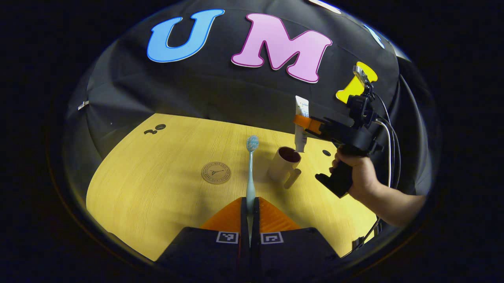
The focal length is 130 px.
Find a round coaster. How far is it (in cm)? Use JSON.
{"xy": [215, 172], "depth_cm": 36.6}
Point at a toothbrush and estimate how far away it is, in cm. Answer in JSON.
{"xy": [251, 189], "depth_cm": 14.1}
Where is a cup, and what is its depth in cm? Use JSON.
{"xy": [284, 173], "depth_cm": 35.3}
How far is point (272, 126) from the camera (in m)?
0.648
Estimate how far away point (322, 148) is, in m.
0.631
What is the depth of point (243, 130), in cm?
61.6
